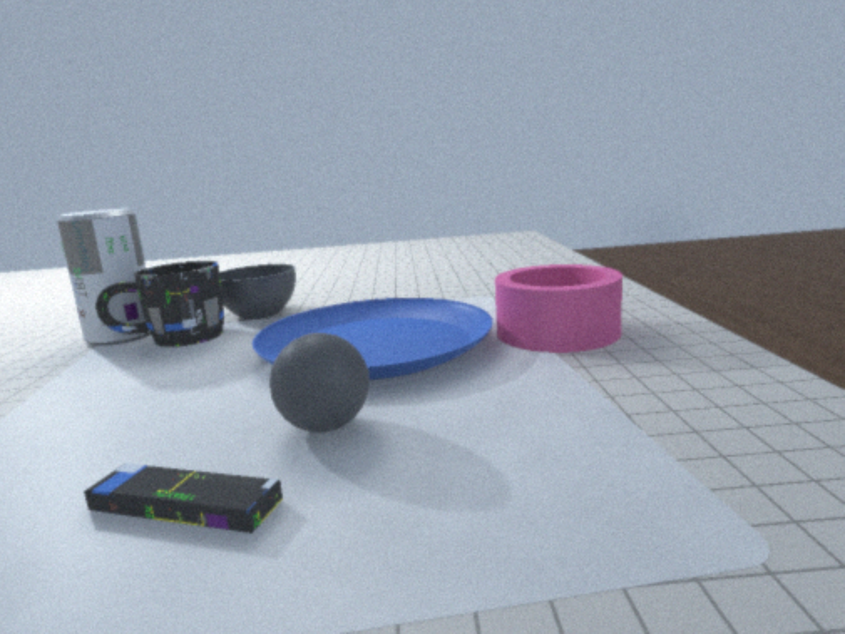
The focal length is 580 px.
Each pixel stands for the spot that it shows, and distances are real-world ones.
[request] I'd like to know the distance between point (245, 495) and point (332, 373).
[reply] 7.9 cm
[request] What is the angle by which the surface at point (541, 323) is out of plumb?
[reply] 0 degrees
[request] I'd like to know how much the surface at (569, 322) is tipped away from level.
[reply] 90 degrees
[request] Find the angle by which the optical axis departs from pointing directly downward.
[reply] 75 degrees
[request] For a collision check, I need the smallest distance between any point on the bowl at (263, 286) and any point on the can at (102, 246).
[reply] 5.8 cm
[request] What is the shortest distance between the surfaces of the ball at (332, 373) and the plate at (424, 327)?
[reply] 2.1 cm
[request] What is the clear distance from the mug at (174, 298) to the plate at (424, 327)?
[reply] 6.6 cm
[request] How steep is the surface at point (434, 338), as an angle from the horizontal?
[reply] 0 degrees
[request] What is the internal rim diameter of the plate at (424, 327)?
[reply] 19.0 cm
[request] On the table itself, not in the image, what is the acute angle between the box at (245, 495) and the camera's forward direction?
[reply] 72 degrees
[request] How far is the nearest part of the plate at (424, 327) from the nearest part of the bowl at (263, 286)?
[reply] 5.9 cm
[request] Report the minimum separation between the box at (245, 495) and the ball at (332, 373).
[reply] 4.8 cm
